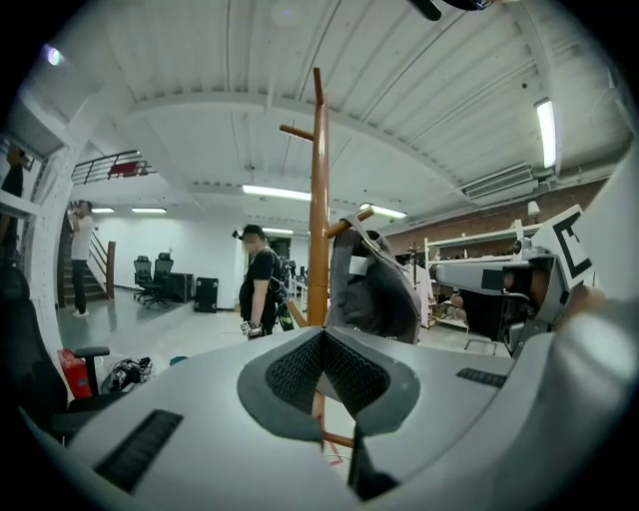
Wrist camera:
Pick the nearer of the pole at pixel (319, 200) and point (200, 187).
The nearer one is the pole at pixel (319, 200).
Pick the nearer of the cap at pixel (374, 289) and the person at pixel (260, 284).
The nearer one is the cap.
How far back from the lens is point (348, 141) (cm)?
Roughly 165.3 centimeters from the viewpoint.
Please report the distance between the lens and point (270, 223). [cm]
About 452.7 centimeters from the camera.
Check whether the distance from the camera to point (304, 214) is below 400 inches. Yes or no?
Yes.
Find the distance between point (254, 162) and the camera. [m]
About 2.018 meters from the camera.
